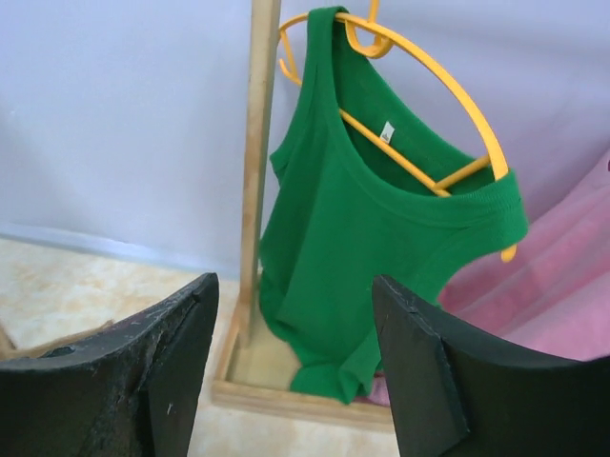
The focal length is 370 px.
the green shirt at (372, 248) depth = 36 cm
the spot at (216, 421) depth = 52 cm
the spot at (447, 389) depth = 8 cm
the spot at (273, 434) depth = 52 cm
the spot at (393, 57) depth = 47 cm
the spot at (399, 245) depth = 33 cm
